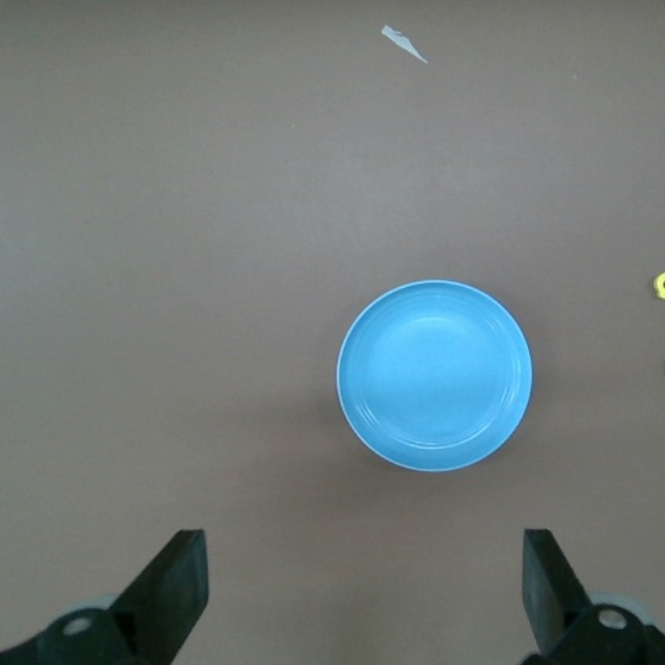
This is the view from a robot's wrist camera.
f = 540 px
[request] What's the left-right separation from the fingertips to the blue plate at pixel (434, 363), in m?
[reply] right by 0.045 m
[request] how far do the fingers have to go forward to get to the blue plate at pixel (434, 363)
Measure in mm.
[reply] 395 mm
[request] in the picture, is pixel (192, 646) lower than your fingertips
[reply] yes
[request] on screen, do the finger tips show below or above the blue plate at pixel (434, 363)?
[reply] below
